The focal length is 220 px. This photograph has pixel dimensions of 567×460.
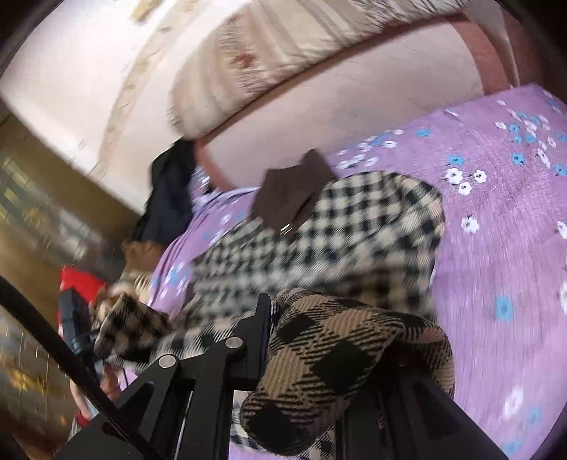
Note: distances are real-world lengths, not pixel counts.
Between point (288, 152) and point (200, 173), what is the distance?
38.0 cm

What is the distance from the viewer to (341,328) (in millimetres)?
62

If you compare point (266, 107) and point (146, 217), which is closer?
point (266, 107)

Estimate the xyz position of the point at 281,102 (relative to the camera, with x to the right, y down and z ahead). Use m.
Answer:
(0.004, -0.279, 0.375)

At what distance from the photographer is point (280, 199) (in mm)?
349

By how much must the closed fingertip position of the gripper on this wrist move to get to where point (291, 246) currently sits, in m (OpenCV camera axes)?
(0.014, -0.029, 0.156)

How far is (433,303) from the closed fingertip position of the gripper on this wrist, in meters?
0.14

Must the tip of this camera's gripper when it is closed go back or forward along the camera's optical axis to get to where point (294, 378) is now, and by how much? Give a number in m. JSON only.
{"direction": "back", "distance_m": 0.076}

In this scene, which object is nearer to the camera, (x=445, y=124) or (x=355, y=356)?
(x=355, y=356)

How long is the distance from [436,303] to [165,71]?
0.92m

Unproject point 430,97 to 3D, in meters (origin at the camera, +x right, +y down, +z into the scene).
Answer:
(0.279, -0.266, 0.262)

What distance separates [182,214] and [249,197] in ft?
0.81

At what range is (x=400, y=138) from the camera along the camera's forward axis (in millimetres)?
274

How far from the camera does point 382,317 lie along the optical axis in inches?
2.39

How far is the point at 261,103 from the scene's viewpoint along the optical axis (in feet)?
1.28

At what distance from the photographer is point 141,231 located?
0.68 metres

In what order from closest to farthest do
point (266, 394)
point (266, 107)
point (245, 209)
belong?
1. point (266, 394)
2. point (266, 107)
3. point (245, 209)

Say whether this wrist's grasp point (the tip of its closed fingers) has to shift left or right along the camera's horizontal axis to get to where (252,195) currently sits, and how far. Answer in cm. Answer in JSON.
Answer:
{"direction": "left", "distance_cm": 6.7}

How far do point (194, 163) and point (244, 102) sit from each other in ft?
1.41

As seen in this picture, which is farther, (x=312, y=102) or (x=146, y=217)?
(x=146, y=217)

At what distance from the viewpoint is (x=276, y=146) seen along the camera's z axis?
45.0cm

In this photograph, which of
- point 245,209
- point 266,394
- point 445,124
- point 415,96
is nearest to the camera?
point 266,394

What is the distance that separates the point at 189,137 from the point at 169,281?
1.251ft

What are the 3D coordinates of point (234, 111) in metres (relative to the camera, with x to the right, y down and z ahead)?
(-0.099, -0.284, 0.412)

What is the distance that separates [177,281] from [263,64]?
0.52 meters

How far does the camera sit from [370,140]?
327 mm

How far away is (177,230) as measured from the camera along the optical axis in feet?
1.99
